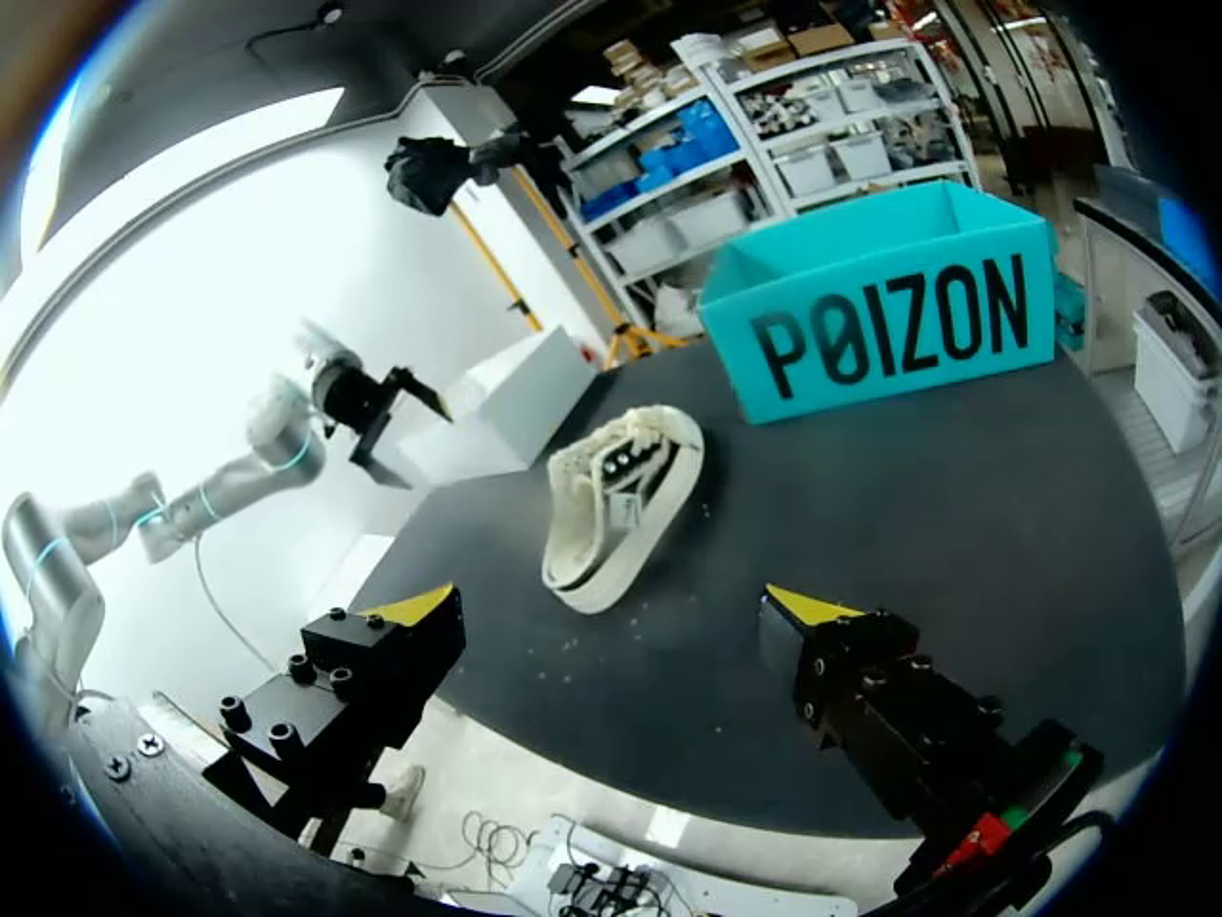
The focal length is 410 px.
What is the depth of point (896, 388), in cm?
34.0
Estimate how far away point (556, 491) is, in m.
0.41
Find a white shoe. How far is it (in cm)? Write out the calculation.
Pixel: (621, 482)
Edge pixels: (550, 459), (662, 532)
Size in the image = sqrt((662 - 550)**2 + (532 - 459)**2) = 134 px
Real size ~ 13.5 cm
Depth = focal length * real size / size in the image = 410 * 13.5 / 134 = 41.3 cm
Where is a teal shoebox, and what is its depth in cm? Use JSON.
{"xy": [913, 287], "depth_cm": 26.7}
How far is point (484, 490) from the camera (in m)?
0.72
